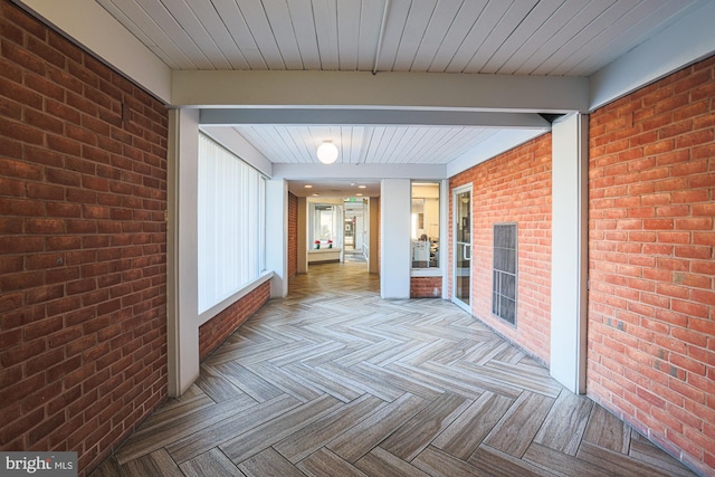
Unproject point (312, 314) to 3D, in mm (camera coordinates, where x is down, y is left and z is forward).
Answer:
(1193, 711, 4699)

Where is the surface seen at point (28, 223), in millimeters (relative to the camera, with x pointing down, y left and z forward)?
(-63, 1416, 1288)

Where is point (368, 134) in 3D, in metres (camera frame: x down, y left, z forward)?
(-1.26, -0.13, 3.64)

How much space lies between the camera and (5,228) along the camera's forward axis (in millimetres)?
1203

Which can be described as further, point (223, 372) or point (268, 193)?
point (268, 193)

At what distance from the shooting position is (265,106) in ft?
7.25

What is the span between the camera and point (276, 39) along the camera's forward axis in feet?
5.98

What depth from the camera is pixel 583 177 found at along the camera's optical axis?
2.32 m

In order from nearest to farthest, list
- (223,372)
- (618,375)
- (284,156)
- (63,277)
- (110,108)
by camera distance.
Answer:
(63,277), (110,108), (618,375), (223,372), (284,156)

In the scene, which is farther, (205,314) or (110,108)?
(205,314)

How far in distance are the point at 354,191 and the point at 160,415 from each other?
6491 mm

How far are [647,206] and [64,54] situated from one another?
3340mm

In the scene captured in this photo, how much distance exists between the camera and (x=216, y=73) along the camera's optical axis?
7.17 ft

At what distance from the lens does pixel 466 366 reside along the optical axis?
2930 millimetres

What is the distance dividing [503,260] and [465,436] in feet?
7.79

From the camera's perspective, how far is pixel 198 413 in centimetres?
214

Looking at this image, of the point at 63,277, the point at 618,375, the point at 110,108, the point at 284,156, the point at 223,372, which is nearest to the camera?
the point at 63,277

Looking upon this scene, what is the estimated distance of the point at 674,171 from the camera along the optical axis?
68.8 inches

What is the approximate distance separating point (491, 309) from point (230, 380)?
328 centimetres

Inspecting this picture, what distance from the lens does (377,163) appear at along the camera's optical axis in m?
5.42

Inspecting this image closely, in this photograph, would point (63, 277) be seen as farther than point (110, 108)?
No

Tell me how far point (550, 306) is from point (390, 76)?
2.50 meters

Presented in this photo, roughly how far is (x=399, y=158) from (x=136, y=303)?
4.09 m
